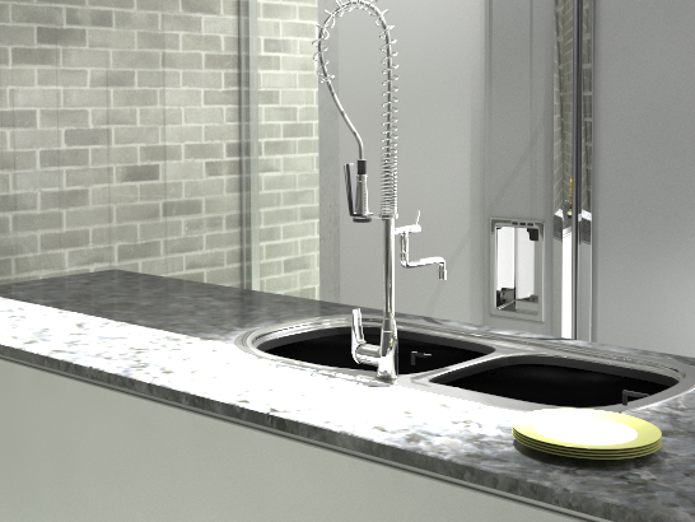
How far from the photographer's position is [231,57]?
17.9 feet

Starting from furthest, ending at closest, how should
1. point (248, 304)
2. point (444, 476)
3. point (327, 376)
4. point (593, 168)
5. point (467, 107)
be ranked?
1. point (467, 107)
2. point (593, 168)
3. point (248, 304)
4. point (327, 376)
5. point (444, 476)

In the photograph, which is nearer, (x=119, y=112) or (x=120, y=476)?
(x=120, y=476)

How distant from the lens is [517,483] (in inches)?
64.6

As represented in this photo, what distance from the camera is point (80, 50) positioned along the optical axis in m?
4.76

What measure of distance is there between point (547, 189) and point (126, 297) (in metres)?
1.42

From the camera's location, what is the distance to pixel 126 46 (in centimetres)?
495

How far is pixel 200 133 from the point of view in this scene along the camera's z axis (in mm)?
5334

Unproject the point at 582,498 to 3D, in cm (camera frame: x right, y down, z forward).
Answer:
(31, 31, 158)

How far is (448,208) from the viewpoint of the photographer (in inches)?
157

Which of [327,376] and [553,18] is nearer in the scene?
[327,376]

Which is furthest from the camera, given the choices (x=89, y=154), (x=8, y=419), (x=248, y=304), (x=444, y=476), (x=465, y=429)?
(x=89, y=154)

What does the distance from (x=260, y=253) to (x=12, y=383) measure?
10.1 feet

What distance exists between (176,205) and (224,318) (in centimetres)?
255

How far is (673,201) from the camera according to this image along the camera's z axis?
3.42m

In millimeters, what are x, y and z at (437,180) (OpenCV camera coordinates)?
(313, -286, 4005)

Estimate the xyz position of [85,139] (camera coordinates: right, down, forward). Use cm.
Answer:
(-114, -53, 482)

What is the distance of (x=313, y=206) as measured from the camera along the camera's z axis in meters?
5.27

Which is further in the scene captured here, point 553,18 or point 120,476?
point 553,18

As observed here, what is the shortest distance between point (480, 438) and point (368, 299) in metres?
2.45

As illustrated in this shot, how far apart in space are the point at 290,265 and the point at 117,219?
88 centimetres

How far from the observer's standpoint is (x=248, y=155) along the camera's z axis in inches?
217

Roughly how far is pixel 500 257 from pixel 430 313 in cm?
38
